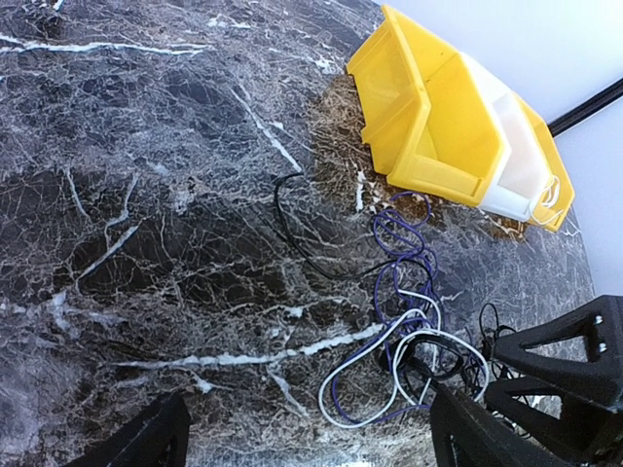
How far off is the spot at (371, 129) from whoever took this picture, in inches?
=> Around 10.6 inches.
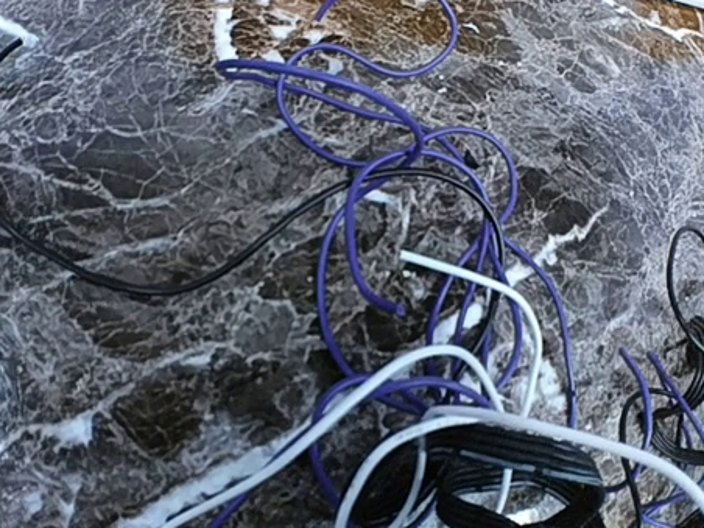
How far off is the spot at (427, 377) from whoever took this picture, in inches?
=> Around 4.8 inches.
